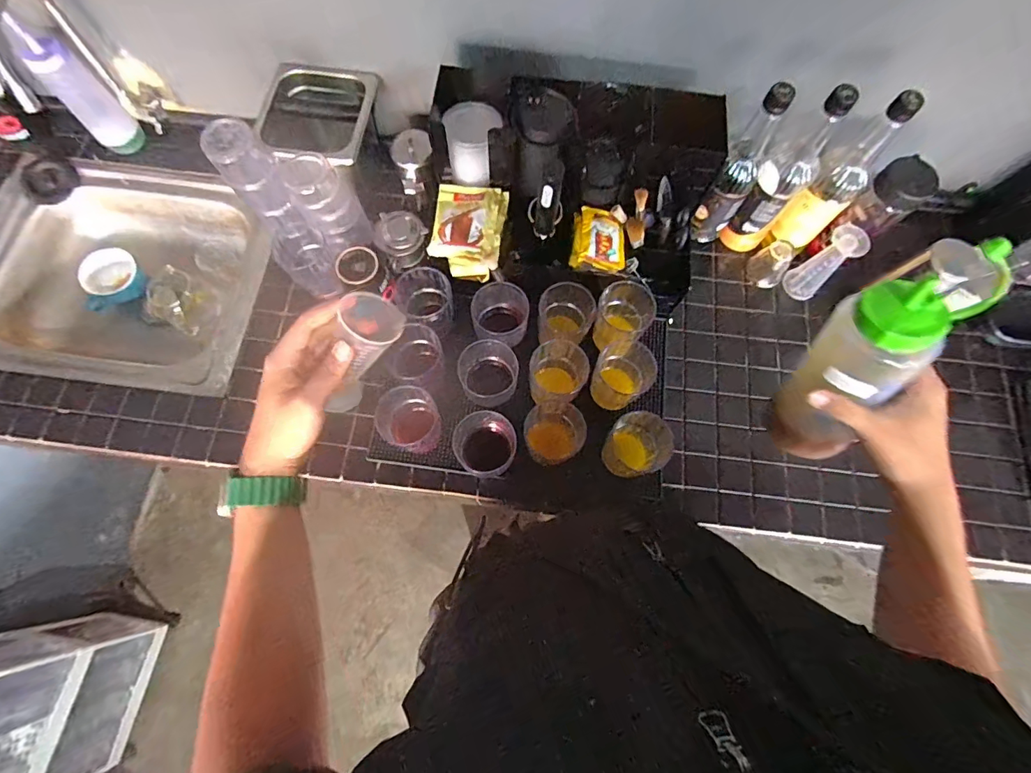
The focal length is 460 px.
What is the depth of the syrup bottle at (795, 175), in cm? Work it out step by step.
Edge pixels: (855, 86), (724, 246)
Physical size ≈ 31.0 cm
Apparent size = √((855 − 724)² + (246 − 86)²) = 207 px
Depth = focal length × physical size / apparent size = 460 × 31.0 / 207 = 68.9 cm
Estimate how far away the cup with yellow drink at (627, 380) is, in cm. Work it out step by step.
Edge pixels: (622, 341), (622, 409)
Physical size ≈ 10.0 cm
Apparent size = 409 − 341 = 68 px
Depth = focal length × physical size / apparent size = 460 × 10.0 / 68 = 67.6 cm
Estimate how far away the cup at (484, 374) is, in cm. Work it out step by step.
Edge pixels: (488, 338), (487, 408)
Physical size ≈ 10.1 cm
Apparent size = √((488 − 487)² + (408 − 338)²) = 70 px
Depth = focal length × physical size / apparent size = 460 × 10.1 / 70 = 66.4 cm
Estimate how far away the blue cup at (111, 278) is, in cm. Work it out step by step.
Edge pixels: (77, 279), (146, 279)
Physical size ≈ 13.0 cm
Apparent size = 146 − 77 = 69 px
Depth = focal length × physical size / apparent size = 460 × 13.0 / 69 = 86.7 cm
